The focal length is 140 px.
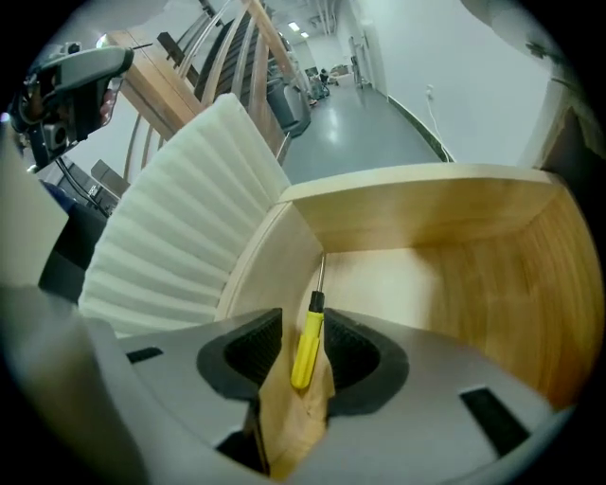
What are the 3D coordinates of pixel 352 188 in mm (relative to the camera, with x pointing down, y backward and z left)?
(-33, -84, -31)

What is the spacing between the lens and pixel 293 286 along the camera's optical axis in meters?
0.13

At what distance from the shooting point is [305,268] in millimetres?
143

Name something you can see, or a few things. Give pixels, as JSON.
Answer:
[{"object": "drawer", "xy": [491, 276]}, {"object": "yellow screwdriver", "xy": [304, 356]}]

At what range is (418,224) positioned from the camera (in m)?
0.10

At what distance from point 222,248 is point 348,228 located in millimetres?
102

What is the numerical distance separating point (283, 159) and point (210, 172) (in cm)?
151.6

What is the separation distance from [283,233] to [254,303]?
5.7 centimetres

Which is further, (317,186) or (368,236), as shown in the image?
(368,236)

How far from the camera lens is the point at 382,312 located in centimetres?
12.6

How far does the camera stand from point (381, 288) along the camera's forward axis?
0.445ft

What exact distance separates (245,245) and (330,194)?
67mm

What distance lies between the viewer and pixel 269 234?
96mm

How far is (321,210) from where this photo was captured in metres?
0.11

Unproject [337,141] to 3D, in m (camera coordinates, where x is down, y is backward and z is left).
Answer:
(-0.998, -1.248, -0.350)

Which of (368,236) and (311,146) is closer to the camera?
(368,236)

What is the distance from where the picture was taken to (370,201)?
0.301 ft

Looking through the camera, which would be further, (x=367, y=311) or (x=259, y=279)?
(x=367, y=311)
